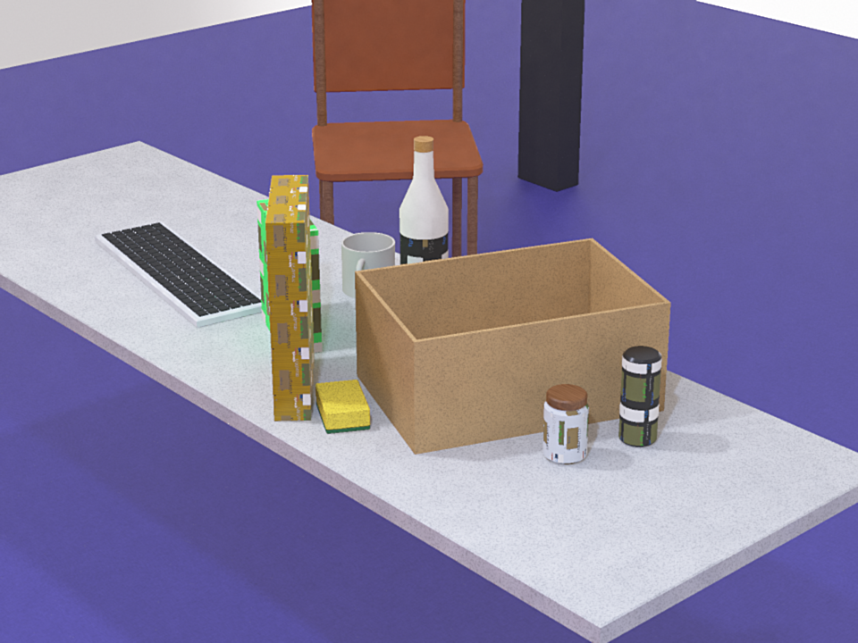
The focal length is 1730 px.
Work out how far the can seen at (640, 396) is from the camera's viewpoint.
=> ~2.35 m
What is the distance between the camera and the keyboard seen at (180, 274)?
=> ~2.90 m
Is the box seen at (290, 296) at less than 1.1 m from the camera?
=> No
